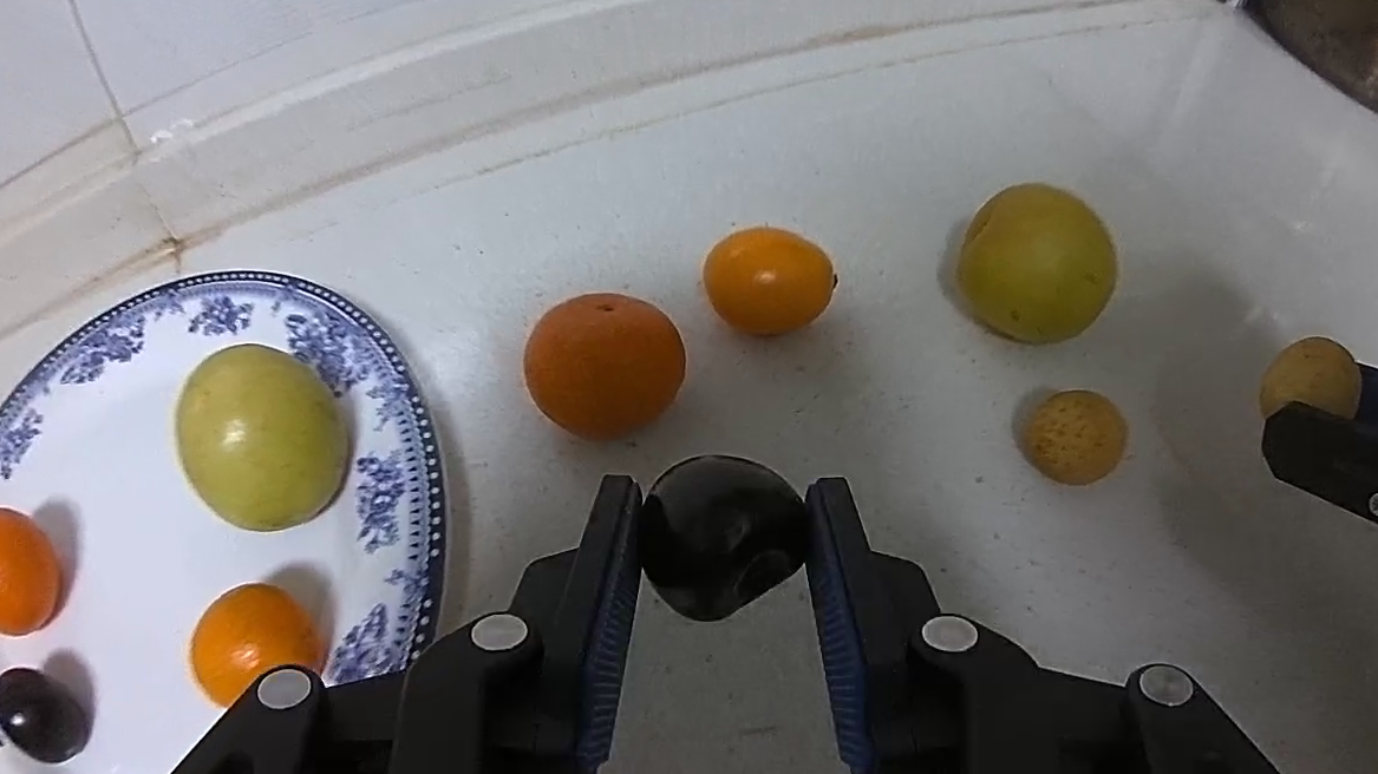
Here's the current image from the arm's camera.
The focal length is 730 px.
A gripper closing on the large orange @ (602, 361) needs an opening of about 4.0 cm.
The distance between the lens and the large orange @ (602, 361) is 16.8 cm.
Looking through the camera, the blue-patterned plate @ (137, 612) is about 13.7 cm away.
